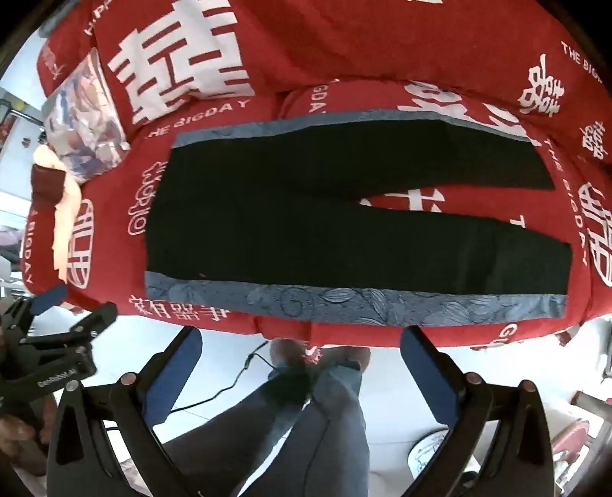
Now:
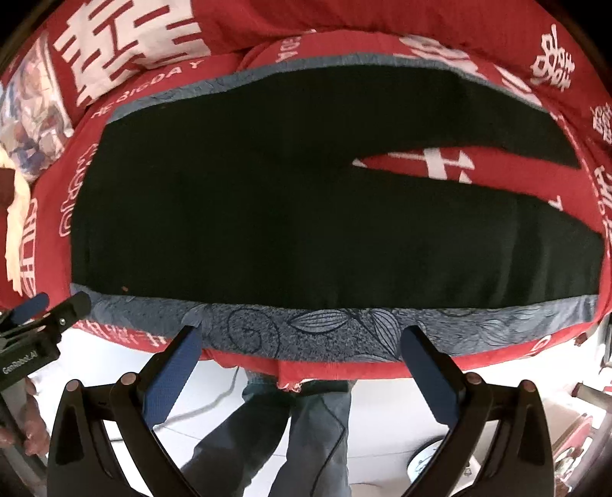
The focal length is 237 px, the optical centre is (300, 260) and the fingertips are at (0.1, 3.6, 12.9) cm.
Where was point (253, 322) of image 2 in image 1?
[297, 296]
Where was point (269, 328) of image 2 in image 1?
[308, 300]
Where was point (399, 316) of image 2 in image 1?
[386, 294]
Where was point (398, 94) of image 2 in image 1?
[398, 144]
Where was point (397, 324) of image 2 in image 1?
[385, 299]
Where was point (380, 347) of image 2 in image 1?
[375, 314]
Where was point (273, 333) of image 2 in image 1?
[310, 303]
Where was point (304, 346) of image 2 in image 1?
[329, 311]
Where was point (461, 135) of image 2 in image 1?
[443, 171]
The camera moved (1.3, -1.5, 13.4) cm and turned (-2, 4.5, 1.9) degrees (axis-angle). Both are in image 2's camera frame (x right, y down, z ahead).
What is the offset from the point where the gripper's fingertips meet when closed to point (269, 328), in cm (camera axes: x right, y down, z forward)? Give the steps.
Same point in image 1: (308, 300)
Lens distortion: too large to triangulate
Estimated depth ≈ 19.7 cm
Right of the camera ≈ -2.7 cm
Down from the camera ≈ 5.8 cm
From the fingertips = (right, down, depth) - fingertips = (-2.7, 5.8, 19.7) - (0.1, 3.6, 12.9) = (-2.8, 2.2, 6.8) cm
Between the fingers? no
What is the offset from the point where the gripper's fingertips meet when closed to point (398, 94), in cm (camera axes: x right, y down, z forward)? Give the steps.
Same point in image 1: (398, 144)
Lens distortion: too large to triangulate
Estimated depth ≈ 19.8 cm
Right of the camera ≈ 10.9 cm
Down from the camera ≈ -18.6 cm
From the fingertips = (right, down, depth) - fingertips = (10.9, -18.6, 19.8) - (0.1, 3.6, 12.9) = (10.8, -22.2, 6.9) cm
Between the fingers? no
